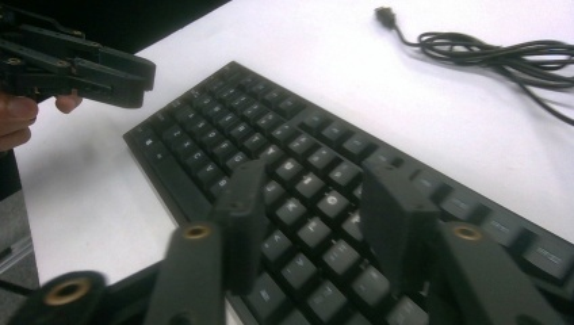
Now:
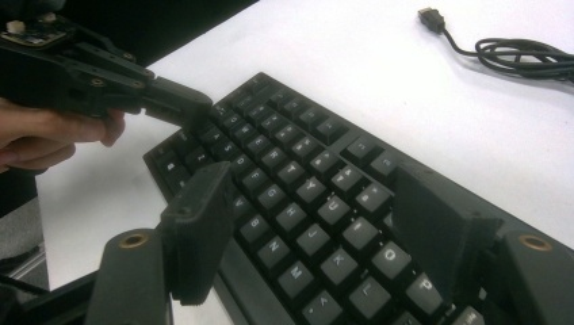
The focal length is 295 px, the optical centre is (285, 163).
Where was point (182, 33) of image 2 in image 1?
[159, 27]
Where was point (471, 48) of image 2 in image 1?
[415, 40]
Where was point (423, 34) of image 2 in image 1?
[377, 29]
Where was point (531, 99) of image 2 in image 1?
[459, 82]
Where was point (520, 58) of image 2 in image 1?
[453, 48]
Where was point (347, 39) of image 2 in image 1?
[312, 33]
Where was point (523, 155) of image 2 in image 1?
[449, 125]
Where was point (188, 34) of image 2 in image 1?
[166, 29]
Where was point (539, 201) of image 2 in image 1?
[457, 159]
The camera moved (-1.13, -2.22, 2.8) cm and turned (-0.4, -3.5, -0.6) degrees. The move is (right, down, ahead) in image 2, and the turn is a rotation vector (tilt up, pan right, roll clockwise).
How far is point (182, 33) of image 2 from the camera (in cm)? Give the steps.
Same point in image 1: (159, 27)
Lens distortion: small
Corrected for the turn = (159, 27) rotated by (0.4, 3.5, 0.6) degrees = (181, 27)
Shift in y = 27 - 33 = -6 px, too small to triangulate
Depth ≈ 45.3 cm
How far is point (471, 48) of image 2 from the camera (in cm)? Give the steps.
Same point in image 1: (415, 40)
Lens distortion: small
Corrected for the turn = (415, 40) rotated by (0.4, 3.5, 0.6) degrees = (439, 35)
Shift in x = 439 - 471 = -32 px
Pixels from centre = 439 - 285 = 154 px
Depth = (focal length · move right - pixels from centre · move ahead) / shift = (295 · (-1.13) - 154 · 2.8) / (-32) = (-333.35 - 431.2) / (-32) = -764.55 / (-32) = 23.9 cm
